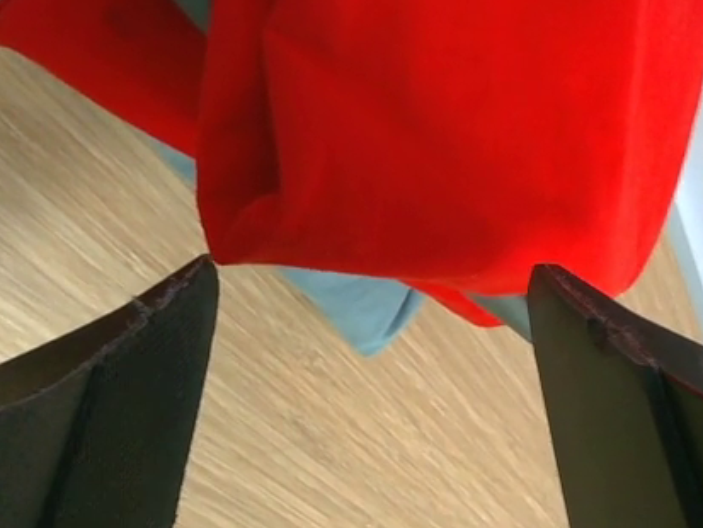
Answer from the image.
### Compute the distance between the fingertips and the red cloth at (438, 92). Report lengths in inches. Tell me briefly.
Estimated at 1.9 inches.

